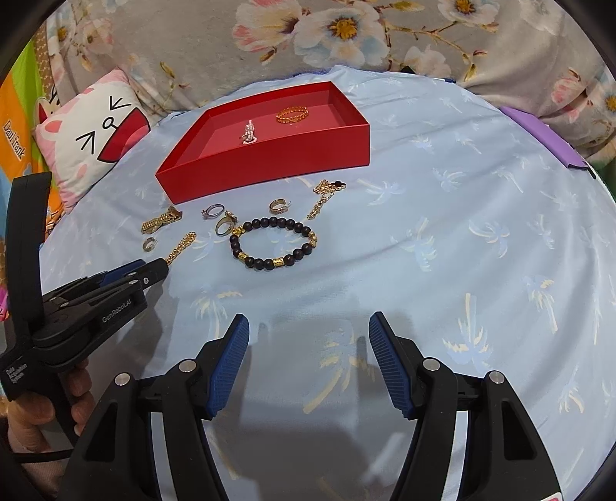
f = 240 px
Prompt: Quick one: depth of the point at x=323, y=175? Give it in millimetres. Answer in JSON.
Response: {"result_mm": 241}

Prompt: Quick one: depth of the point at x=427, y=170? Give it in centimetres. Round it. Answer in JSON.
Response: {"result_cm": 23}

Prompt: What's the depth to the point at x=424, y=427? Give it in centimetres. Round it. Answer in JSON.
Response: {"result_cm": 5}

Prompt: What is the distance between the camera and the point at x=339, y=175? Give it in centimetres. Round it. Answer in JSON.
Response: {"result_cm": 24}

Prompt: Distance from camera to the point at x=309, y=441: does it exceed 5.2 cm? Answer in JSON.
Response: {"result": true}

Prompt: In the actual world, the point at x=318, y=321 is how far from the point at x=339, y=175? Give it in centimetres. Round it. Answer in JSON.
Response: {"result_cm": 16}

